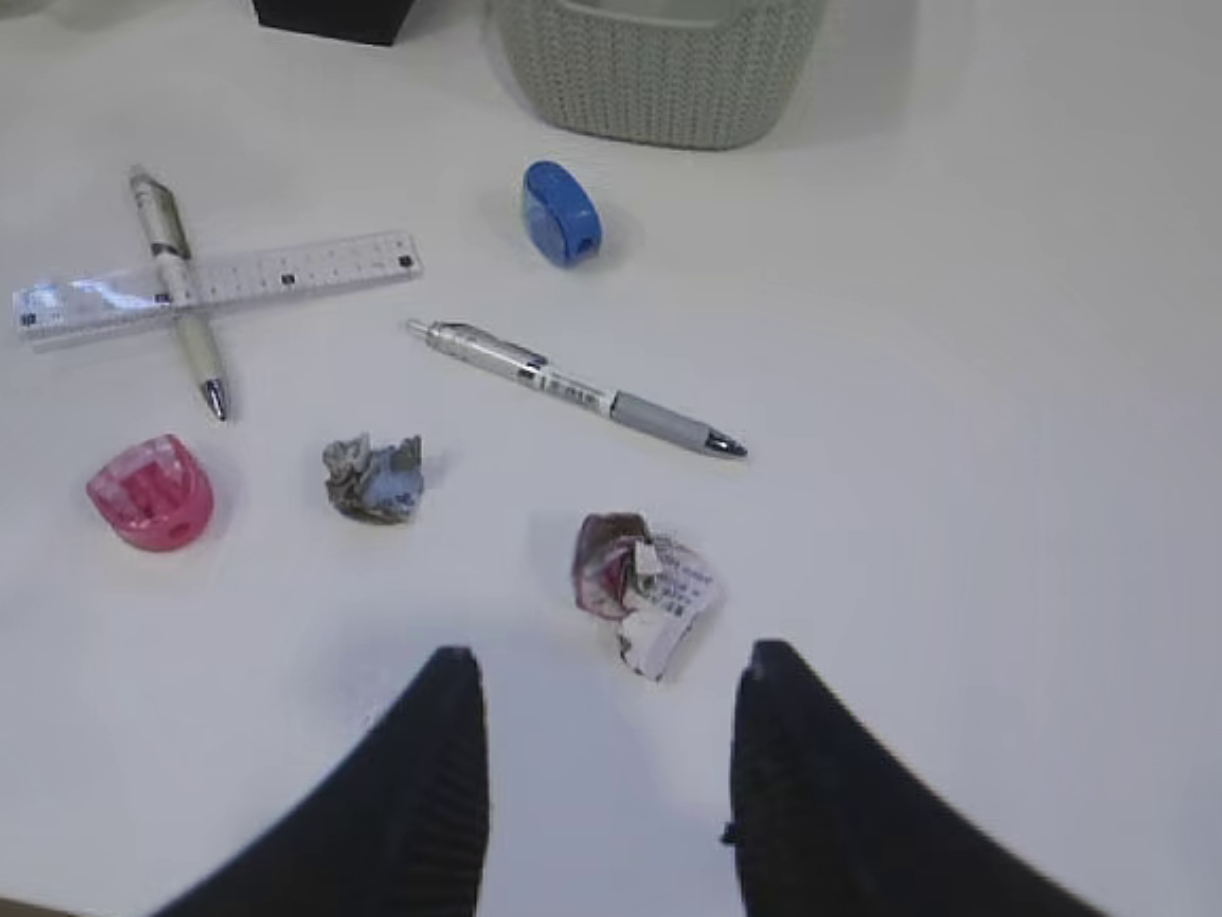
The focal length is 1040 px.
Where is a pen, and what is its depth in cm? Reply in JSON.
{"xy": [462, 342], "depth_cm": 42.3}
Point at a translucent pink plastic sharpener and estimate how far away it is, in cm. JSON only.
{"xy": [151, 494], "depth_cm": 38.0}
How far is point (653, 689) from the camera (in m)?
0.36
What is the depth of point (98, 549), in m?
0.39
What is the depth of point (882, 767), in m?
0.09
